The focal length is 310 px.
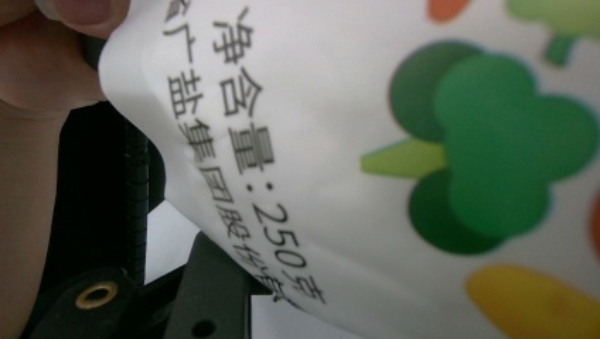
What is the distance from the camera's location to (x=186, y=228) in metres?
0.292

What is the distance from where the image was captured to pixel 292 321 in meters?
0.171
